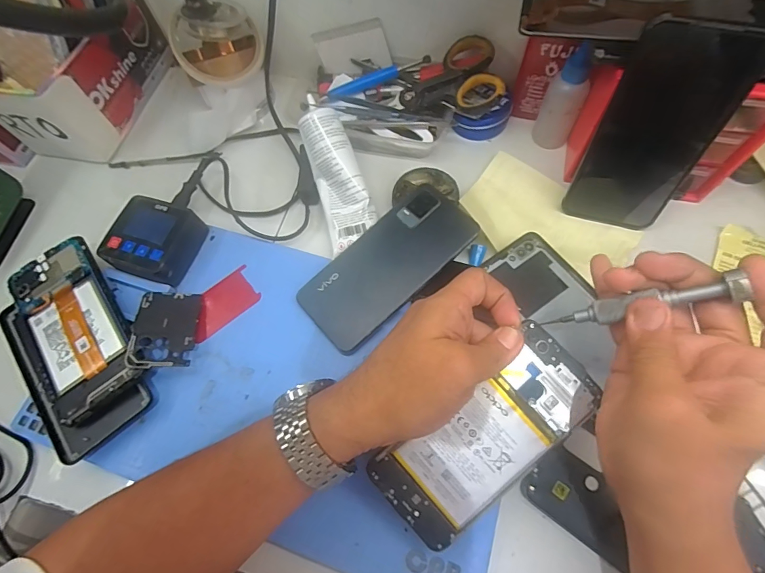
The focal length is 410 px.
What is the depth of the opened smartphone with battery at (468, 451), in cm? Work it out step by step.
Edge pixels: (398, 512), (573, 357)
Real size across the view ≈ 15.3 cm
Apparent size = √((573 − 398)² + (512 − 357)²) = 234 px
Distance from the camera = focal length × real size / apparent size = 410 × 15.3 / 234 = 26.8 cm
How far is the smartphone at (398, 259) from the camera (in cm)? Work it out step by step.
Edge pixels: (318, 328), (458, 203)
Real size across the view ≈ 16.3 cm
Apparent size = √((458 − 318)² + (328 − 203)²) = 188 px
Distance from the camera = focal length × real size / apparent size = 410 × 16.3 / 188 = 35.5 cm
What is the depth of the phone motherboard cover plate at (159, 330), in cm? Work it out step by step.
Edge pixels: (161, 292), (161, 367)
Real size across the view ≈ 6.2 cm
Apparent size = 367 − 292 = 75 px
Distance from the camera = focal length × real size / apparent size = 410 × 6.2 / 75 = 33.9 cm
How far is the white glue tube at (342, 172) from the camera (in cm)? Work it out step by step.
Edge pixels: (311, 106), (349, 246)
Real size across the view ≈ 13.4 cm
Apparent size = √((349 − 311)² + (246 − 106)²) = 145 px
Distance from the camera = focal length × real size / apparent size = 410 × 13.4 / 145 = 37.9 cm
